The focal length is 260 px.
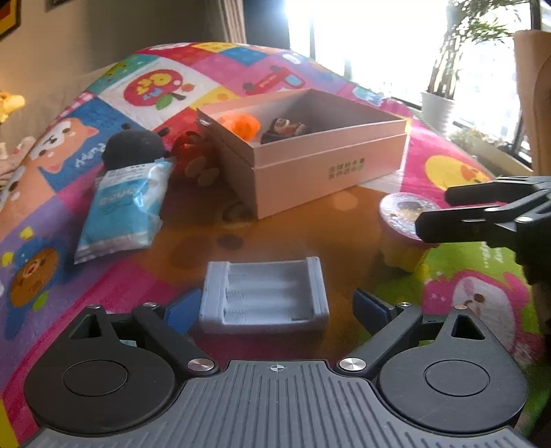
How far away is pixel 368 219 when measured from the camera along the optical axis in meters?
0.227

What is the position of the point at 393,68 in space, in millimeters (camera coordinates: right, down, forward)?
(1241, -1694, 2159)

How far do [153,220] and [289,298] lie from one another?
0.140m

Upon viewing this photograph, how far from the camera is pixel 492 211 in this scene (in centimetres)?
9.6

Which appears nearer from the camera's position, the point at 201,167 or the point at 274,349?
the point at 274,349

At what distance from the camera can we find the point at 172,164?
0.871ft

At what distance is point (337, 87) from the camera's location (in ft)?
1.922

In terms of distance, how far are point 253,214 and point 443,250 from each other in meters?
0.173

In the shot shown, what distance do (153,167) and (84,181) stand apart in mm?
163

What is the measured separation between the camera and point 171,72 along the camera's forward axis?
1.518 ft

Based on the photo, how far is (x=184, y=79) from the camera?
461mm

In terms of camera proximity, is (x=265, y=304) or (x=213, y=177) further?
(x=213, y=177)

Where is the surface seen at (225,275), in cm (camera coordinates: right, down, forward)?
(-3.0, 2.8, 14.9)

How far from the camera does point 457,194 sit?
19.3 centimetres

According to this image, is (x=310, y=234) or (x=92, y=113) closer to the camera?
(x=310, y=234)

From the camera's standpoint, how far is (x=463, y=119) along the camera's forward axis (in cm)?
168.7

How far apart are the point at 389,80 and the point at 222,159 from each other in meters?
2.837
